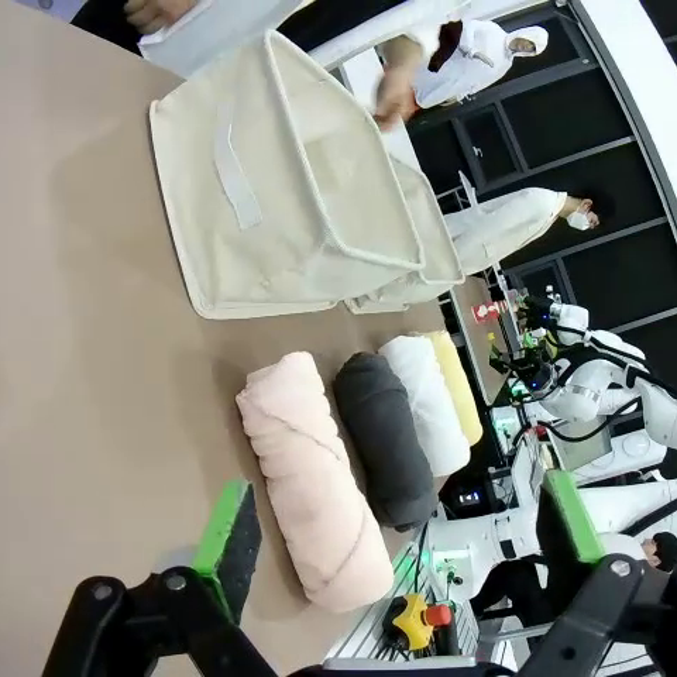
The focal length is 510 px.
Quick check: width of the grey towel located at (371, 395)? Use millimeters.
67
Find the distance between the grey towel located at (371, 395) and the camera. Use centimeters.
55.3
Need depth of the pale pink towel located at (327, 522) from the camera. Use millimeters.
380
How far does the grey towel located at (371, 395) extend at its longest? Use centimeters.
20.5
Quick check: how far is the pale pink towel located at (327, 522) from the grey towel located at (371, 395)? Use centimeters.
19.4
